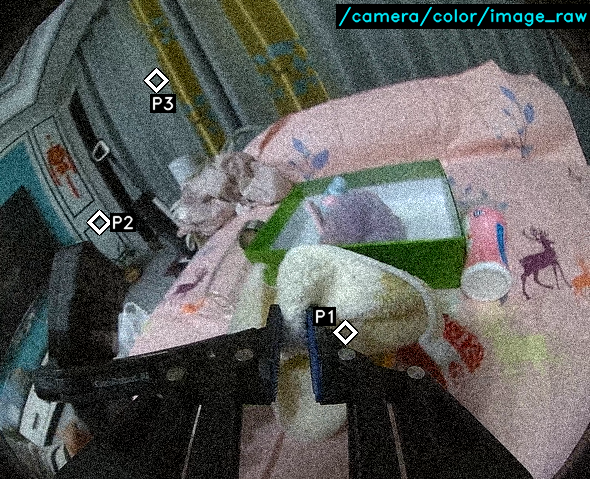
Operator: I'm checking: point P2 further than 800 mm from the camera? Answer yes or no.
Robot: yes
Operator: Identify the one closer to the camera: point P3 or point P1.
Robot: point P1
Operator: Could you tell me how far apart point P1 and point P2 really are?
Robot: 2546 mm
